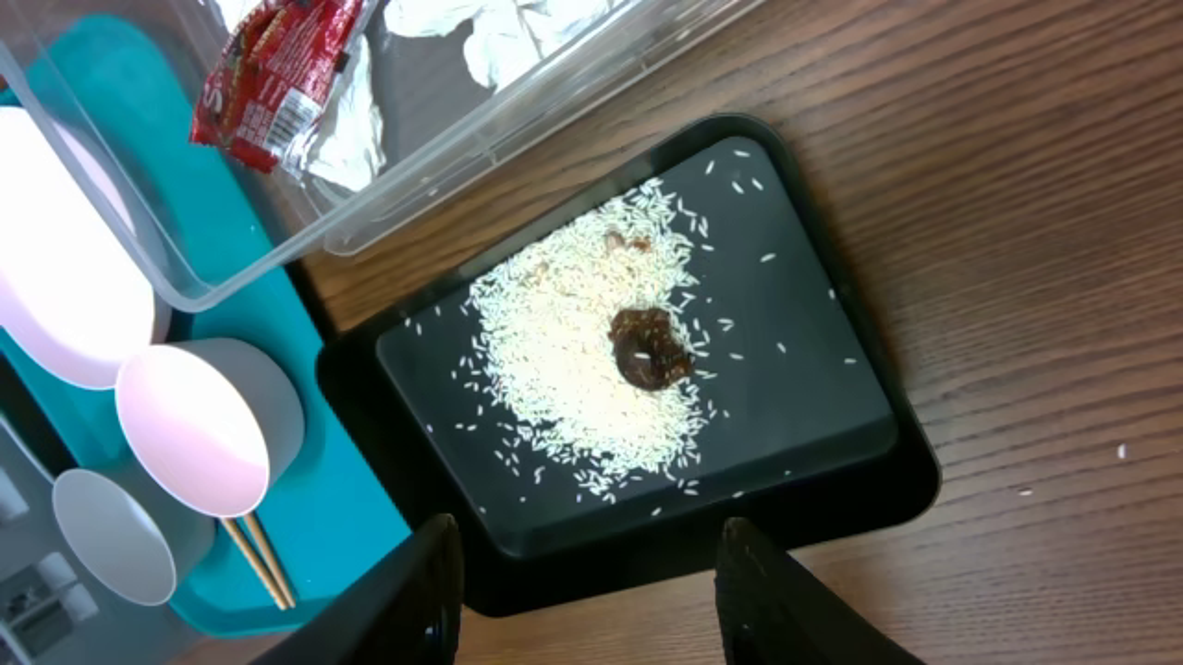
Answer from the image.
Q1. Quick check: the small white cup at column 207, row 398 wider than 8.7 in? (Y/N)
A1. N

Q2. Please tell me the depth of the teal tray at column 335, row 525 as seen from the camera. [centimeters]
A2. 42.8 cm

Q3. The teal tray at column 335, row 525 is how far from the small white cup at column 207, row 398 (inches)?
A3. 4.9 in

